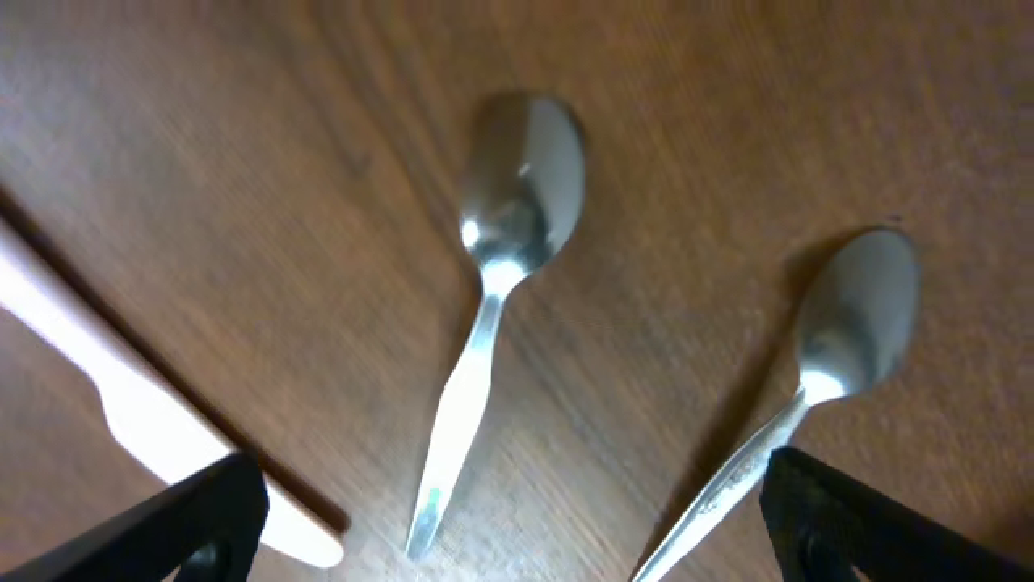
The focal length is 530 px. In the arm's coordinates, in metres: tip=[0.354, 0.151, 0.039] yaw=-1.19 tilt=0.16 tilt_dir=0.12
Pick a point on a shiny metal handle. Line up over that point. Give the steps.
Shiny metal handle: pixel (464, 395)
Spot straight below the gripper: (507, 362)
Offset right in the image ~ -0.012 m
Offset up in the image ~ -0.010 m
Image right, in the arm's axes = (cos(yaw), sin(yaw)) = (cos(-1.19), sin(-1.19)) = (0.372, -0.928)
Image up, in the arm's axes = (-sin(yaw), cos(yaw)) = (0.928, 0.372)
Move = offset right * image right + offset up * image up = -0.012 * (0.372, -0.928) + (-0.010) * (0.928, 0.372) = (-0.014, 0.007) m
Goal = tip + move = (0.354, 0.151) + (-0.014, 0.007) = (0.340, 0.158) m
Distance to move = sqrt((-0.014)**2 + 0.007**2) = 0.016 m
Lined up before the move (within 0.02 m)? 0.016 < 0.02, so yes
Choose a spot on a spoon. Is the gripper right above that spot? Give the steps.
Spoon: pixel (857, 317)
Spot straight below the gripper: (507, 362)
Offset right in the image ~ 0.094 m
Offset up in the image ~ 0.013 m
Image right, in the arm's axes = (cos(yaw), sin(yaw)) = (cos(-1.19), sin(-1.19)) = (0.372, -0.928)
Image up, in the arm's axes = (-sin(yaw), cos(yaw)) = (0.928, 0.372)
Move = offset right * image right + offset up * image up = 0.094 * (0.372, -0.928) + 0.013 * (0.928, 0.372) = (0.047, -0.082) m
Goal = tip + move = (0.354, 0.151) + (0.047, -0.082) = (0.401, 0.069) m
Distance to move = sqrt(0.047**2 + (-0.082)**2) = 0.095 m
Lined up (within 0.02 m)? 0.095 >= 0.02, so no
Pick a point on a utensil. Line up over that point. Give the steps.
Utensil: pixel (159, 427)
Spot straight below the gripper: (507, 362)
Offset right in the image ~ -0.096 m
Offset up in the image ~ -0.019 m
Image right, in the arm's axes = (cos(yaw), sin(yaw)) = (cos(-1.19), sin(-1.19)) = (0.372, -0.928)
Image up, in the arm's axes = (-sin(yaw), cos(yaw)) = (0.928, 0.372)
Move = offset right * image right + offset up * image up = -0.096 * (0.372, -0.928) + (-0.019) * (0.928, 0.372) = (-0.053, 0.082) m
Goal = tip + move = (0.354, 0.151) + (-0.053, 0.082) = (0.301, 0.233) m
Distance to move = sqrt((-0.053)**2 + 0.082**2) = 0.098 m
Lined up before the move (within 0.02 m)? 0.098 >= 0.02, so no
